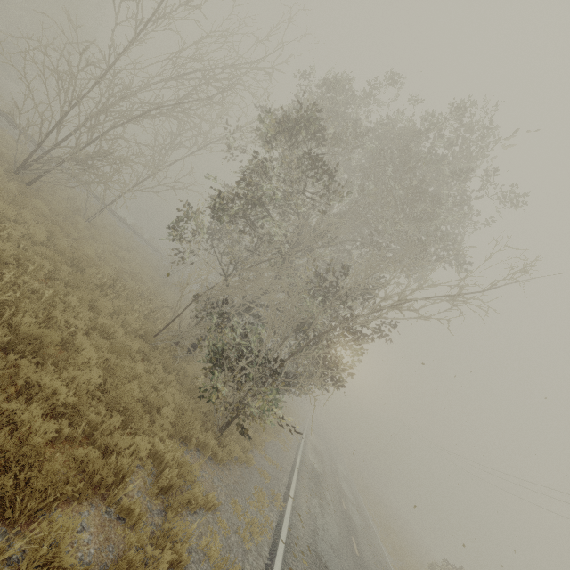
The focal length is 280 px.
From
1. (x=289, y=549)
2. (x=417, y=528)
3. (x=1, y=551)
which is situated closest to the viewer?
(x=1, y=551)

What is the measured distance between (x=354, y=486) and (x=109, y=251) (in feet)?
96.7

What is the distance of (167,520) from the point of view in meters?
4.62

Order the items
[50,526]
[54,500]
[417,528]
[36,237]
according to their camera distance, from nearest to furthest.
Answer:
[50,526] < [54,500] < [36,237] < [417,528]

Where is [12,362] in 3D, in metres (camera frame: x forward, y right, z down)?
(4.97, -4.74, 1.34)

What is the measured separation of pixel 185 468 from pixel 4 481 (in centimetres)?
349

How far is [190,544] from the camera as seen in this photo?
193 inches

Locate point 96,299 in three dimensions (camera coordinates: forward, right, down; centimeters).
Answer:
(985, -651, 51)

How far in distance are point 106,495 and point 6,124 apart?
24.7m

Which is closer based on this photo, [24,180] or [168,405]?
[168,405]

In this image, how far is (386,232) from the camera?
463 inches

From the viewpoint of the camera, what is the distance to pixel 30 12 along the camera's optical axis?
109ft

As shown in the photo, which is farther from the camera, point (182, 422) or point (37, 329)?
point (182, 422)

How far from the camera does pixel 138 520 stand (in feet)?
14.7

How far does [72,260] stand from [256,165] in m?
7.93

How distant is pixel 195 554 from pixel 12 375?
434 cm

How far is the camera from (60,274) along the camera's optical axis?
8766 mm

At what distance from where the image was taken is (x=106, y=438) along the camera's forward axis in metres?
5.01

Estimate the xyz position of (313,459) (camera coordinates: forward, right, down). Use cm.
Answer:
(2034, 200, 1243)

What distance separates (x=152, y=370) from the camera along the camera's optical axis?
9.18m

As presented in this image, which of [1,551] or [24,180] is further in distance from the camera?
[24,180]

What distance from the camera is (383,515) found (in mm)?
27344
